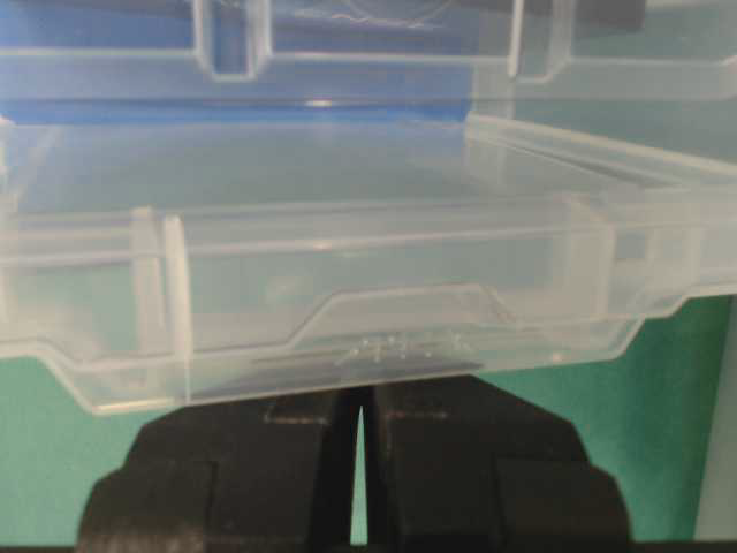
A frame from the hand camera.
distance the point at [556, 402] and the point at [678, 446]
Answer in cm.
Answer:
About 6.7 cm
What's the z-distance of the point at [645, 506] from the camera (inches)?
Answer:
About 13.2 in
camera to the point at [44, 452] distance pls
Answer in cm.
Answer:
About 27.7 cm
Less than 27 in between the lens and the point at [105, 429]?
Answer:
Yes
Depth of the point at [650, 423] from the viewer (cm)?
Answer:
About 32.6 cm
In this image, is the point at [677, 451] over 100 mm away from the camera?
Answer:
Yes
